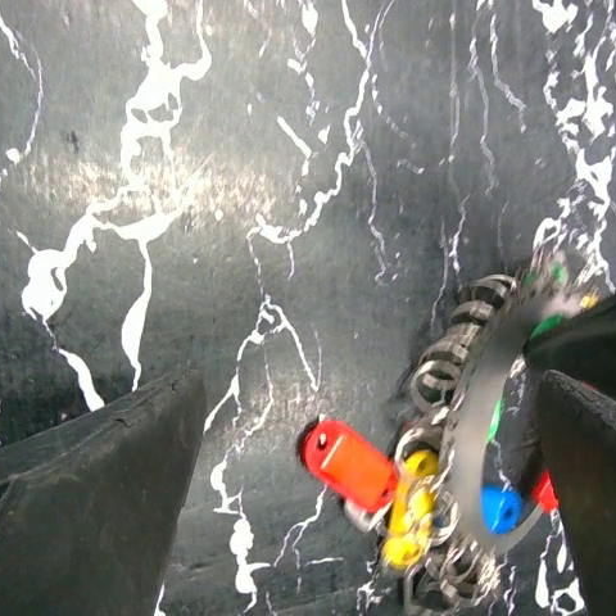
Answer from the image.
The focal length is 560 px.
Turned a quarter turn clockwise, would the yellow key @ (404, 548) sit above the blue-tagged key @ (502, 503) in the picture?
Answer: yes
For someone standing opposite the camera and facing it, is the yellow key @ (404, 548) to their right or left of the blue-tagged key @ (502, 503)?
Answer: right
